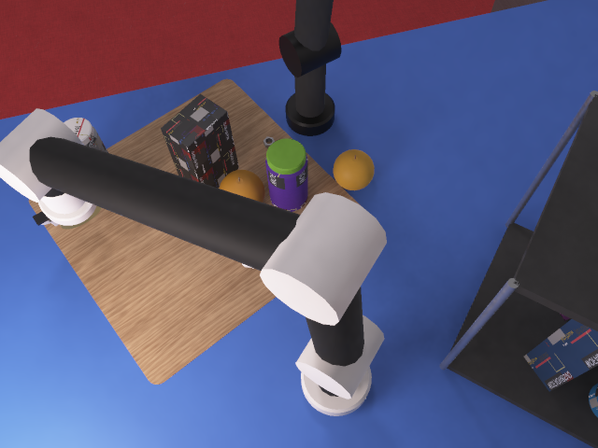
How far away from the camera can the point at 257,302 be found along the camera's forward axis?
0.89 m

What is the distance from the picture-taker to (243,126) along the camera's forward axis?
1.07m

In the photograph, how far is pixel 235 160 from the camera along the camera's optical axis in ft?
3.26

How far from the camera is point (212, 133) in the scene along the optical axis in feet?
2.89

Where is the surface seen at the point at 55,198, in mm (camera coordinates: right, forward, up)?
(-331, 743, 35)

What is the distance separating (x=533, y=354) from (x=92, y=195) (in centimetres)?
64.2

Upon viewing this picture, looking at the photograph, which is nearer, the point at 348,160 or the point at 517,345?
the point at 517,345

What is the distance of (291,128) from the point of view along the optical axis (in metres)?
1.06

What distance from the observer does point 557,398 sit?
2.622 ft

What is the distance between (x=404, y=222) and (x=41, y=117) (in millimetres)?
593

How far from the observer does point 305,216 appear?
47.3cm

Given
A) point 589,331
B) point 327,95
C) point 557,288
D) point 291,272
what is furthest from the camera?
point 327,95

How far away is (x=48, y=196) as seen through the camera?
2.416 feet

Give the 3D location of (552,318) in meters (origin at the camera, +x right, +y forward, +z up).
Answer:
(0.398, 0.857, -0.149)

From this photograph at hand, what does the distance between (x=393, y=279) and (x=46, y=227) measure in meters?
0.61

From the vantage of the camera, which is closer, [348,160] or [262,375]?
[262,375]

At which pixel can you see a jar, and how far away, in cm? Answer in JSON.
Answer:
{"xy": [287, 175], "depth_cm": 87.2}

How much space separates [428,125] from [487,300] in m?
0.37
